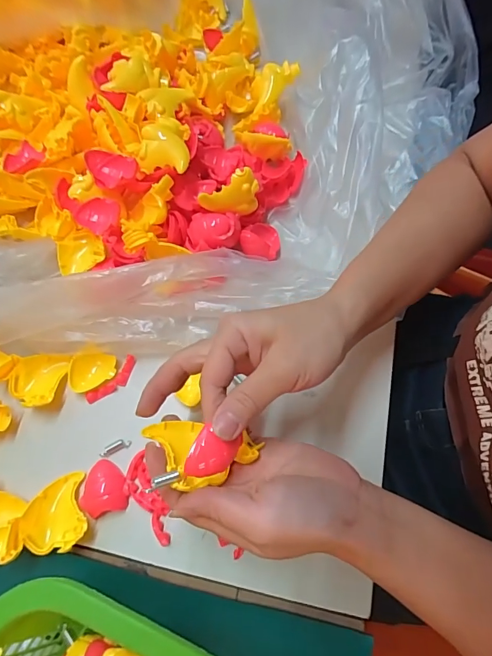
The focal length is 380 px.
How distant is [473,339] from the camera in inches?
11.71

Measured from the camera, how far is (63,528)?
31.0 centimetres

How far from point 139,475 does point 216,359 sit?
0.533 ft

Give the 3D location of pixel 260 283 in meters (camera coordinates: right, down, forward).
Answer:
(0.013, -0.040, 0.361)

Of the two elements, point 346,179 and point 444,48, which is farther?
point 444,48

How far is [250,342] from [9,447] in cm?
25.7

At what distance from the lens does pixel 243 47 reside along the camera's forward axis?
510 mm

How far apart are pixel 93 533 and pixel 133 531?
33mm

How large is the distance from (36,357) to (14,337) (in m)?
0.034

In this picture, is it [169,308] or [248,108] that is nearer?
[169,308]

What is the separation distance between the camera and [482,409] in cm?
29.4

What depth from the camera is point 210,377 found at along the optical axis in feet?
0.770

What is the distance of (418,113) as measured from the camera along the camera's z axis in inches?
18.38

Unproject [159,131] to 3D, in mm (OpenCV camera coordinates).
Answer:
(-83, -187, 377)

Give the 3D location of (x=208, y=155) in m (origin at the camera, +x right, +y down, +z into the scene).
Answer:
(-0.041, -0.189, 0.432)

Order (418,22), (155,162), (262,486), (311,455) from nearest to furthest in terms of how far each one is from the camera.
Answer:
(262,486) < (311,455) < (155,162) < (418,22)

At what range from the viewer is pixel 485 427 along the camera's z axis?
0.291m

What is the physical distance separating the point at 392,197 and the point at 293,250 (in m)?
0.125

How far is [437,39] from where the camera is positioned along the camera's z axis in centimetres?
49.4

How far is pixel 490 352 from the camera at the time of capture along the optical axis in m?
0.280

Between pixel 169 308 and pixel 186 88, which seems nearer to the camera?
pixel 169 308

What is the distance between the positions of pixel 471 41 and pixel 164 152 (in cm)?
39.8

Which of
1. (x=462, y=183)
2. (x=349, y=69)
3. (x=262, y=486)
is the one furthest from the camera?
(x=349, y=69)
